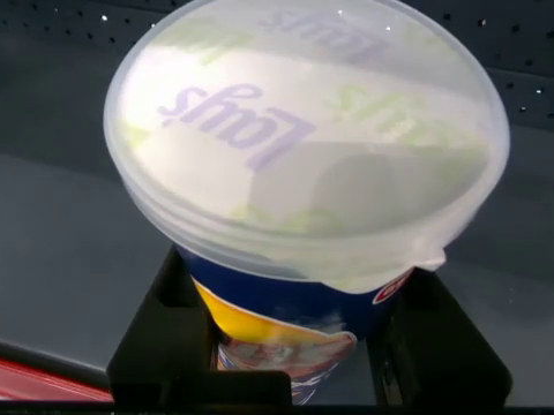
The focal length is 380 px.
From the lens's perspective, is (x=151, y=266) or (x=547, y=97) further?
(x=547, y=97)

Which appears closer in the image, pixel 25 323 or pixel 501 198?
pixel 25 323

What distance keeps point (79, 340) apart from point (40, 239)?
9.0 cm

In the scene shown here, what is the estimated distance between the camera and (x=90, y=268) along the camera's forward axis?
26.9 cm

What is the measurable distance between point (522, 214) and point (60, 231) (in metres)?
0.372

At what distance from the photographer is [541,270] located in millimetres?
295

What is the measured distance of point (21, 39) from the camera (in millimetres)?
403

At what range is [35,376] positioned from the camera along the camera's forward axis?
22.9cm

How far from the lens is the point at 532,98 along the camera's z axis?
357mm

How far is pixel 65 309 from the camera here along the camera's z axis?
0.251m

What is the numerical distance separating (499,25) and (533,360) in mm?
255

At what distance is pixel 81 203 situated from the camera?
0.981ft

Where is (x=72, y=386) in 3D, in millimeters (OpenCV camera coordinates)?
(-128, 112, 227)

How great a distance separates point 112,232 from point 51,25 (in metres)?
0.267

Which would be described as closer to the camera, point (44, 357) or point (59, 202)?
point (44, 357)

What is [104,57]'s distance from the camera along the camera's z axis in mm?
395

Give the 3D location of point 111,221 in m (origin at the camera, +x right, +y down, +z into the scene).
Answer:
(-0.131, 0.012, 0.292)

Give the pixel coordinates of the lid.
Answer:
(308, 138)
